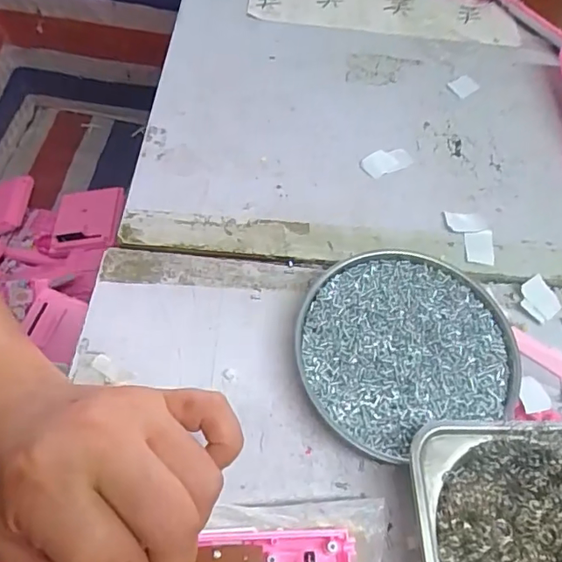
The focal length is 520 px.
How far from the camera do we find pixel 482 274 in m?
0.368

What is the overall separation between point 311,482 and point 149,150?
0.873ft

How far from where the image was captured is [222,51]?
18.17 inches

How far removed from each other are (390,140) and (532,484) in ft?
0.907

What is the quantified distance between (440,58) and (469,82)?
0.040 m

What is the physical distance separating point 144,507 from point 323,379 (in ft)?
0.494

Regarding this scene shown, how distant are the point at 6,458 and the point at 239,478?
5.50 inches

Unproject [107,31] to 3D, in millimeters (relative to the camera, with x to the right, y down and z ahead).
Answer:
(-367, -529, 1090)

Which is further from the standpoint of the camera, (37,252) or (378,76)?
(37,252)

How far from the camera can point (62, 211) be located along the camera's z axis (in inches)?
42.75

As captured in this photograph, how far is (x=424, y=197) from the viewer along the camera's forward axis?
398 mm

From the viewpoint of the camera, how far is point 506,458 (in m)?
0.272

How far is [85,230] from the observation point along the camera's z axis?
3.553 ft

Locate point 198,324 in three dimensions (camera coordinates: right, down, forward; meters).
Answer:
(-0.054, 0.028, 0.344)

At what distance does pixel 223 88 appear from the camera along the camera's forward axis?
0.438 meters

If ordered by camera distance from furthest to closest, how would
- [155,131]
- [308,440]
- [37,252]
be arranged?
[37,252]
[155,131]
[308,440]

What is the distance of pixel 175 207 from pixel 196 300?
7.3 cm

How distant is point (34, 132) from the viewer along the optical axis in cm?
127.3

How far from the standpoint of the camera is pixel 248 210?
381 millimetres

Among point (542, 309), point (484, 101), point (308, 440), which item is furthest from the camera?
point (484, 101)

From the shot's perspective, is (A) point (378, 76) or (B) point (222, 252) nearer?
(B) point (222, 252)

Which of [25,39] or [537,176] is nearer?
[537,176]

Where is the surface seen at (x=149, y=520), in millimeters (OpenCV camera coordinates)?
(-45, 83, 185)
